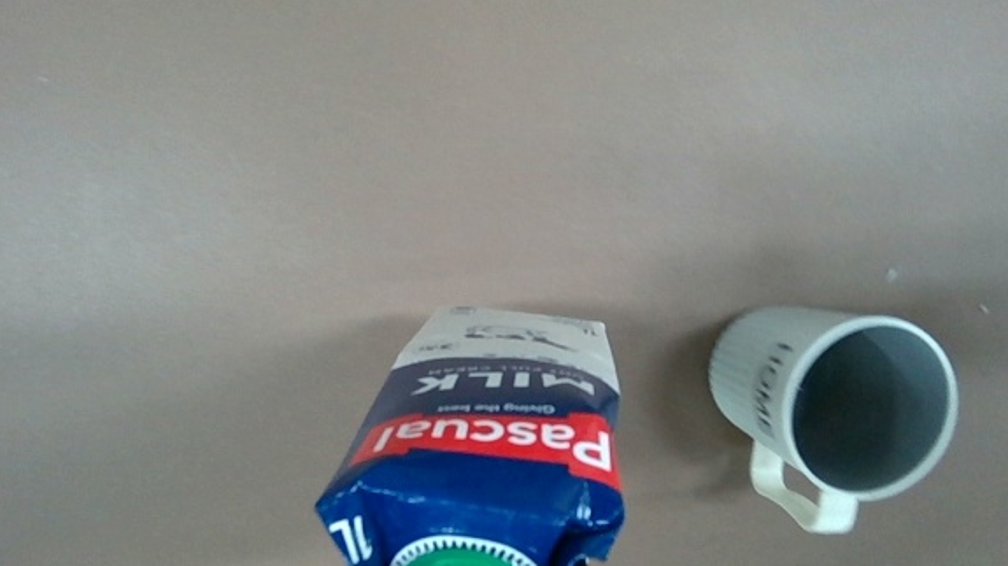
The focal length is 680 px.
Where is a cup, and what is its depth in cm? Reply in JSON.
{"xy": [828, 407], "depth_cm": 38.6}
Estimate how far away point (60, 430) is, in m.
0.362
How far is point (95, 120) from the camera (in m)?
0.344
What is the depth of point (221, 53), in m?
0.346
